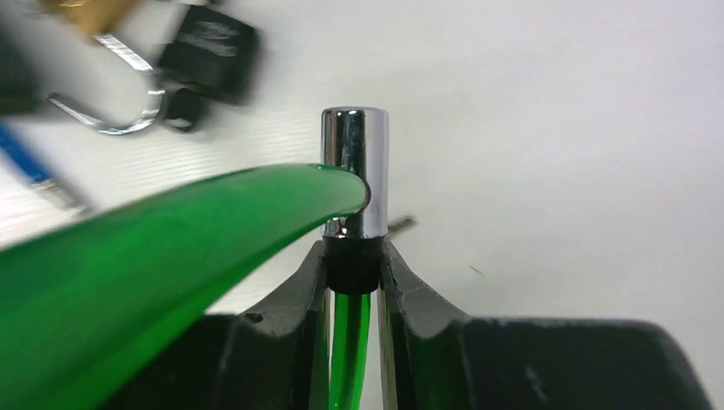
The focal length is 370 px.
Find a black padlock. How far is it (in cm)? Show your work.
Location: (212, 51)
Opposite edges: (175, 37), (251, 72)
Size in the image = √((251 - 175)² + (72 - 37)²) = 84 px
Physical size ≈ 5.0 cm
Distance from the camera = focal length · physical size / size in the image = 370 · 5.0 / 84 = 22.0 cm
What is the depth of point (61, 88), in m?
0.243
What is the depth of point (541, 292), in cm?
25.4
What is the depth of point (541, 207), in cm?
25.7
